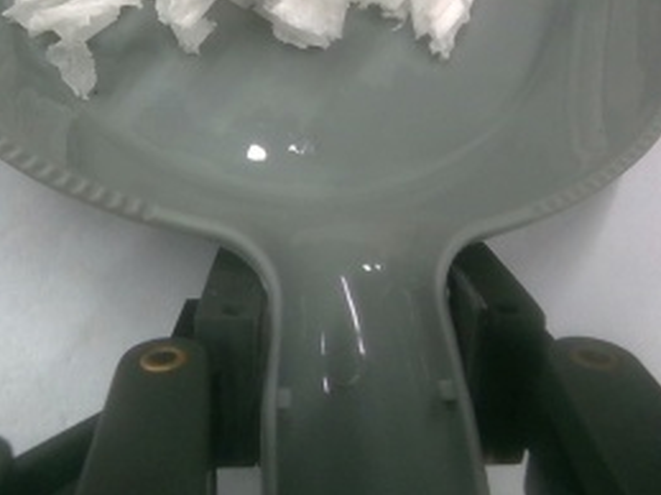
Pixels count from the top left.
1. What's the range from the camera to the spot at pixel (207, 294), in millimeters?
79 mm
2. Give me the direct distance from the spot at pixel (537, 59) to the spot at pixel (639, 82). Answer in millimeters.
36 mm
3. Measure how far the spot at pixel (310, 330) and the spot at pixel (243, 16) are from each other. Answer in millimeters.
87 mm
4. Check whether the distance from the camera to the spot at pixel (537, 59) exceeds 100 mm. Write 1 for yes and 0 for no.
1
